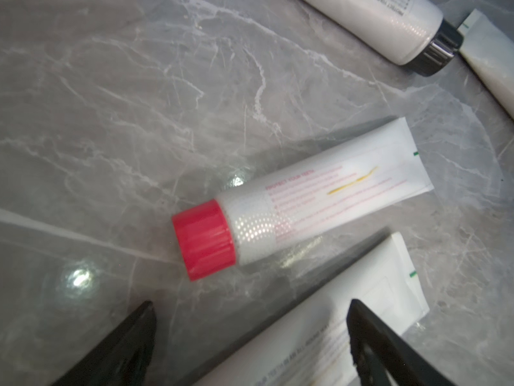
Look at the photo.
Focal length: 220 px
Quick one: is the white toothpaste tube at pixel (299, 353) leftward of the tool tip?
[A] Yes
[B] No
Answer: B
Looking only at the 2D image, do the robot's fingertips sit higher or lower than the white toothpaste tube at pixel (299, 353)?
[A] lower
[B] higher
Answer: B
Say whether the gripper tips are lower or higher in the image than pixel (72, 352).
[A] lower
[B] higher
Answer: B
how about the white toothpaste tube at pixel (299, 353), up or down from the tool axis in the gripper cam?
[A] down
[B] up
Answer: A
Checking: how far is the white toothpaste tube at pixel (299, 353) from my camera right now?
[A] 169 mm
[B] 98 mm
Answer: B
